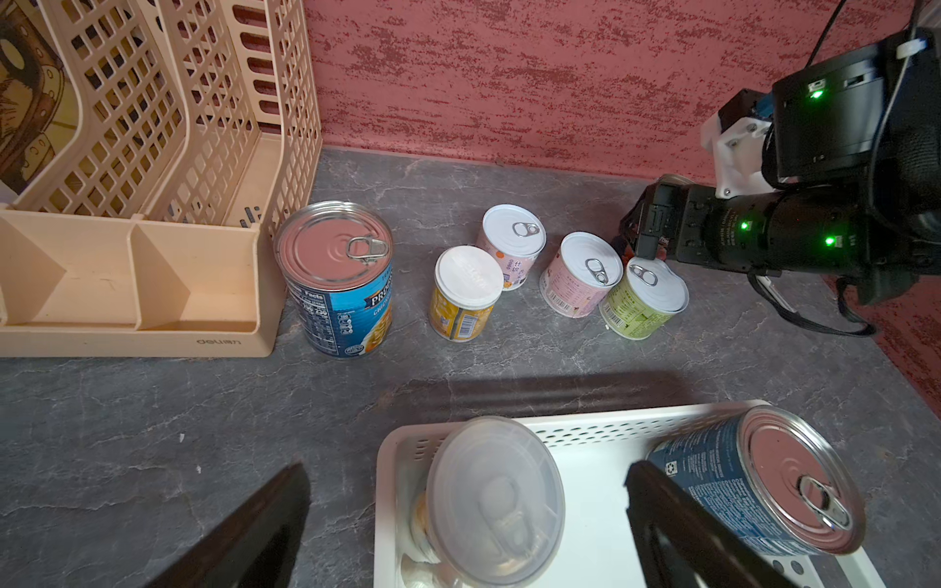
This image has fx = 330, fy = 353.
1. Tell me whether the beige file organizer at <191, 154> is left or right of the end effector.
Left.
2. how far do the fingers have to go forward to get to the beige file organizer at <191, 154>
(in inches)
Roughly 10.5 inches.
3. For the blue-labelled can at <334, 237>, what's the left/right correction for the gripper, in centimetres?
10.4 centimetres to the left.
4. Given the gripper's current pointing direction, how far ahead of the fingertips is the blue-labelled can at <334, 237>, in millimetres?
Roughly 189 millimetres.
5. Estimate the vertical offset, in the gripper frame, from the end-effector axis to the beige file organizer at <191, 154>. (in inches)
2.2 inches up.
